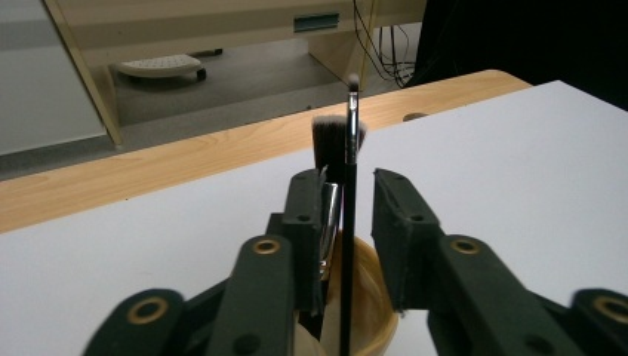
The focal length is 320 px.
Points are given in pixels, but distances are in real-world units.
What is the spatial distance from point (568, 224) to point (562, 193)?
0.04m

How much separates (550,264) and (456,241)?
0.23m

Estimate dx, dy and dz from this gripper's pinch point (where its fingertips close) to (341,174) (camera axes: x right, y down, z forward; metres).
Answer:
(0.002, -0.009, 0.026)

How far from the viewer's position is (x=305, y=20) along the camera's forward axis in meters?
1.35

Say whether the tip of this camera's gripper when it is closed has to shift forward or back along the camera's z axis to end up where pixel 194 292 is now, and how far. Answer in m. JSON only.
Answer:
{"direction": "forward", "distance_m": 0.101}

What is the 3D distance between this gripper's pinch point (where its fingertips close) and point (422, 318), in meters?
0.14

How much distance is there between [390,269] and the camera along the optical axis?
89 millimetres

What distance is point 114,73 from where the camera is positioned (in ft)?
5.71

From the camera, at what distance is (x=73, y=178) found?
315 mm

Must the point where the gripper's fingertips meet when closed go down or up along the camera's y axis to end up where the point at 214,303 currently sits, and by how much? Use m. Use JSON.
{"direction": "down", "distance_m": 0.019}

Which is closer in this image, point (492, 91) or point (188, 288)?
point (188, 288)

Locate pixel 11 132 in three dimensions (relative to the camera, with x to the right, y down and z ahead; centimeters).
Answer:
(-102.4, -15.2, 107.7)

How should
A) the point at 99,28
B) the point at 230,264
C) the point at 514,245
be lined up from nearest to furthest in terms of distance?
1. the point at 230,264
2. the point at 514,245
3. the point at 99,28

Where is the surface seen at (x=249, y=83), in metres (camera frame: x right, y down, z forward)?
(-0.349, -0.504, 1.722)

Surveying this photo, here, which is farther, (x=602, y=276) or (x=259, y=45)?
(x=259, y=45)

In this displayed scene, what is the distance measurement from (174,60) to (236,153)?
5.067 ft

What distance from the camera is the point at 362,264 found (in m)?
0.16

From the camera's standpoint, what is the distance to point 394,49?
5.602 ft

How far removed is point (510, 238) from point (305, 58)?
75.37 inches

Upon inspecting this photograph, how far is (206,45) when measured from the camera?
4.068ft

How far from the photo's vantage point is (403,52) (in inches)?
71.78

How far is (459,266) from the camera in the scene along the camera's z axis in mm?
63

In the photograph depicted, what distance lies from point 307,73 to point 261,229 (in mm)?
1708

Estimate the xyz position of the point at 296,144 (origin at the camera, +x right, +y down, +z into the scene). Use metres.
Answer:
(-0.020, -0.038, 0.371)

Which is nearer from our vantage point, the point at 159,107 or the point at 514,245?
the point at 514,245

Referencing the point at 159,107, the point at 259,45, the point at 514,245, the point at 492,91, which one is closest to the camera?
the point at 514,245

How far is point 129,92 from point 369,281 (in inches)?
71.25
